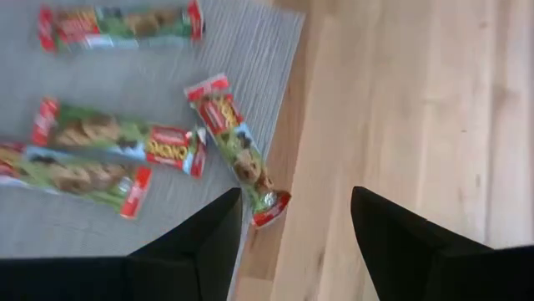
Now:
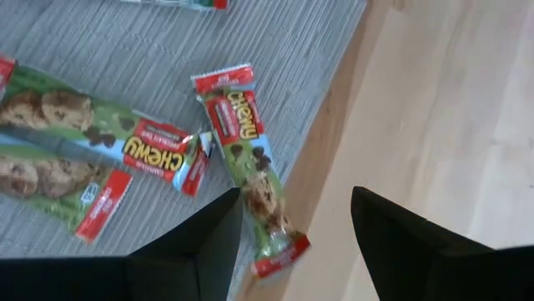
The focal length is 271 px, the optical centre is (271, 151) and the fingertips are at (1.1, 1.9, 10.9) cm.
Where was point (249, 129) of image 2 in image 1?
[232, 120]
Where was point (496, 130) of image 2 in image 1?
[426, 92]
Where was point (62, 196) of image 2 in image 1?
[108, 189]
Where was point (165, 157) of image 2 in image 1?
[175, 150]
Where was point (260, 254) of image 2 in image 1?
[255, 210]
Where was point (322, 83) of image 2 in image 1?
[282, 80]
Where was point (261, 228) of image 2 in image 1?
[252, 189]
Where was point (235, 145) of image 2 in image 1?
[223, 133]
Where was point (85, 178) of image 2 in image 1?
[120, 174]
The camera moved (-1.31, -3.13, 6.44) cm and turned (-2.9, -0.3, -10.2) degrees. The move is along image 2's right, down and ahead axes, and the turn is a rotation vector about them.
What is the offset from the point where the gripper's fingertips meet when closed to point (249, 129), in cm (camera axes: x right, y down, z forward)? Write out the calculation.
In image 1: (232, 120)
Lens distortion: small
Corrected for the turn = (232, 120) rotated by (2.9, 0.3, 10.2) degrees = (241, 100)
Shift in y = 100 - 129 = -29 px
Pixels from centre = 100 - 151 = -51 px
Depth = (focal length · move down - pixels from centre · move ahead) / shift = (271 · (-3.13) - (-51) · 6.44) / (-29) = (-848.23 - (-328.44)) / (-29) = -519.79 / (-29) = 17.9 cm
Right of the camera = (x - centre x) · depth / focal length = (249 - 271) · 17.9 / 271 = -1.5 cm
Down from the camera = (y - centre y) · depth / focal length = (129 - 151) · 17.9 / 271 = -1.5 cm
From the fingertips = (right, down, depth) - fingertips = (-1.5, -1.5, 17.9) - (1.1, 1.9, 10.9) = (-2.6, -3.4, 7.0) cm
Between the fingers? no
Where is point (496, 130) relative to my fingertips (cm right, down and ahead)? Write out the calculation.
In image 1: (426, 92)
Lens distortion: small
Corrected for the turn = (426, 92) rotated by (2.9, 0.3, 10.2) degrees = (439, 106)
Shift in x = 439 - 496 = -57 px
Pixels from centre = 439 - 271 = 168 px
Depth = (focal length · move right - pixels from centre · move ahead) / shift = (271 · (-1.31) - 168 · 6.44) / (-57) = (-355.01 - 1081.92) / (-57) = -1436.93 / (-57) = 25.2 cm
Right of the camera ≈ 21.2 cm
Down from the camera ≈ -2.0 cm
From the fingertips = (right, down, depth) - fingertips = (21.2, -2.0, 25.2) - (1.1, 1.9, 10.9) = (20.1, -3.9, 14.3) cm
Between the fingers? no
